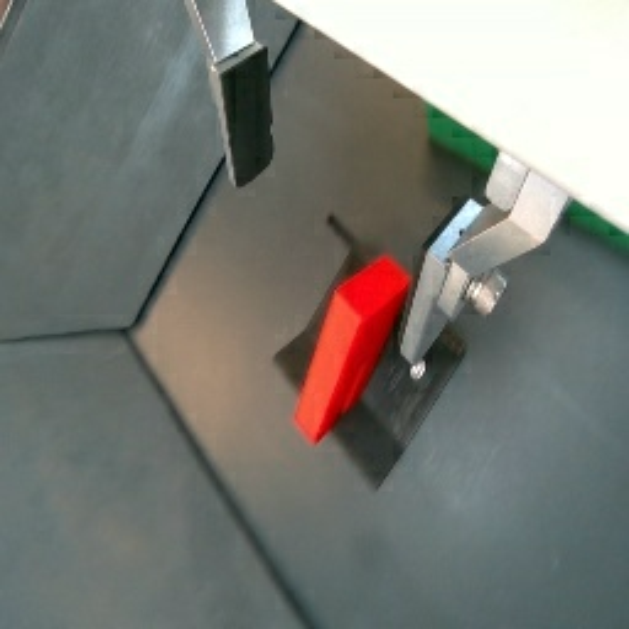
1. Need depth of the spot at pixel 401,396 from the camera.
Its depth is about 322 mm.
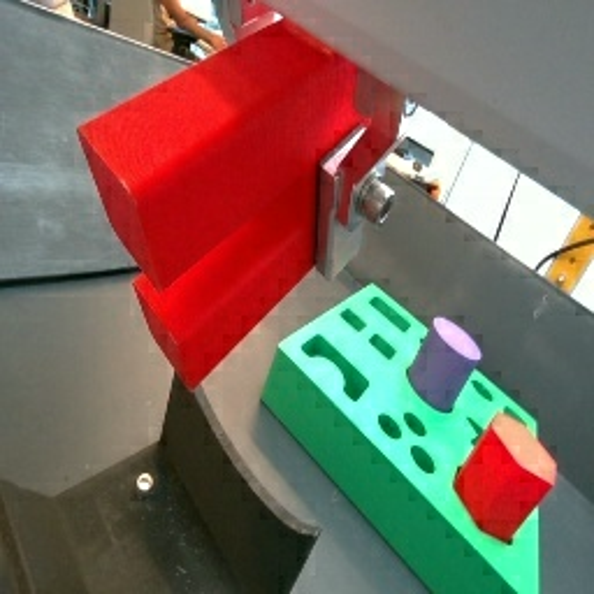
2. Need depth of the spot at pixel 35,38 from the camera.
Its depth is about 347 mm.
